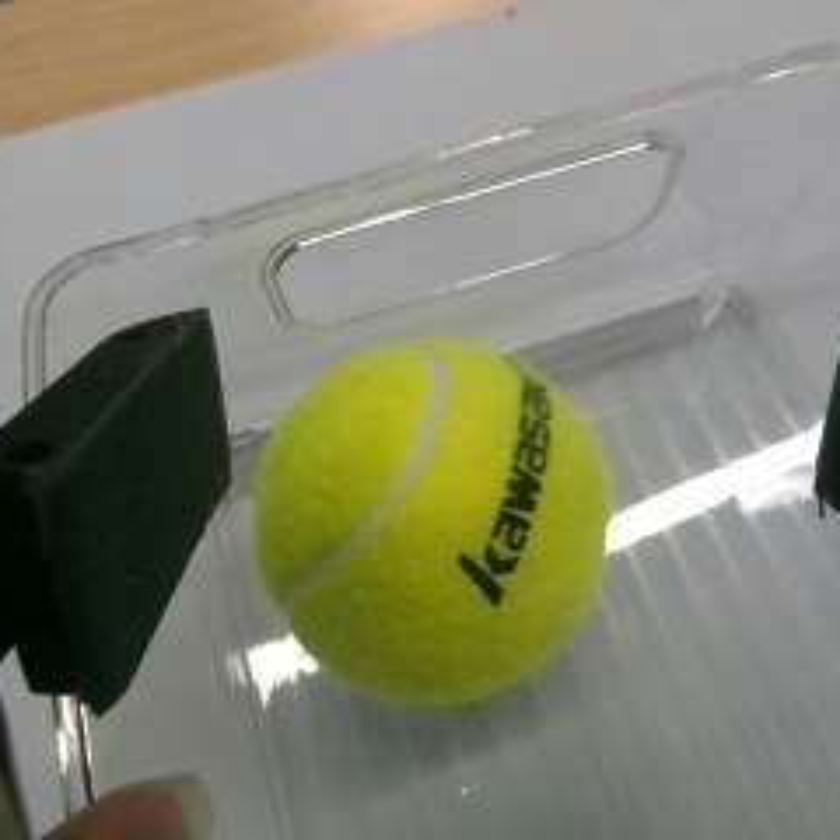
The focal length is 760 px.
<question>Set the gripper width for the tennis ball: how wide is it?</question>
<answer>I'd put it at 0.058m.</answer>
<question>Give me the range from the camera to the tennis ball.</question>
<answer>The camera is 0.112m from the tennis ball.</answer>
